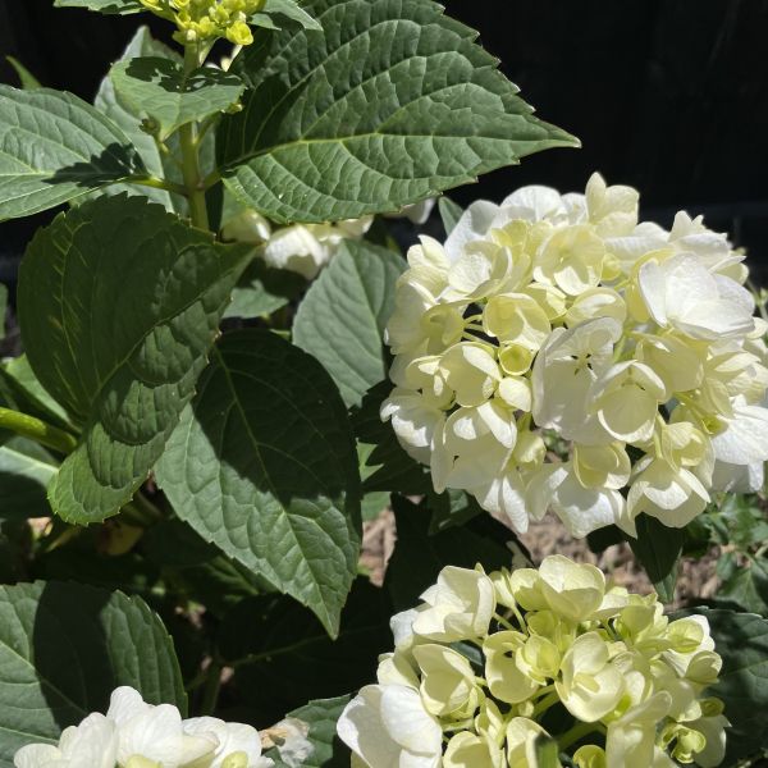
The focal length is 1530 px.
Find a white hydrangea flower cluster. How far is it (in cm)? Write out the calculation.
Pixel: (306, 238)
Edge pixels: (227, 238), (426, 218)
Size in the image = sqrt((426 - 227)**2 + (238 - 218)**2) = 200 px
True size ~ 10.1 cm
Distance = focal length * true size / size in the image = 1530 * 10.1 / 200 = 77.3 cm
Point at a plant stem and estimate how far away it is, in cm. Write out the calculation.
Pixel: (192, 152)
Edge pixels: (188, 45), (197, 227)
Size in the image = sqrt((197 - 188)**2 + (227 - 45)**2) = 182 px
True size ~ 7.3 cm
Distance = focal length * true size / size in the image = 1530 * 7.3 / 182 = 61.4 cm
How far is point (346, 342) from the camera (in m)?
0.721
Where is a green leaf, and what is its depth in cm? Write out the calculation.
Pixel: (119, 337)
Edge pixels: (94, 521), (140, 199)
Size in the image = sqrt((140 - 94)**2 + (521 - 199)**2) = 325 px
True size ~ 12.3 cm
Distance = focal length * true size / size in the image = 1530 * 12.3 / 325 = 57.9 cm
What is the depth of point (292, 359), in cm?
62.7
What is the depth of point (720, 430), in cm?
55.6
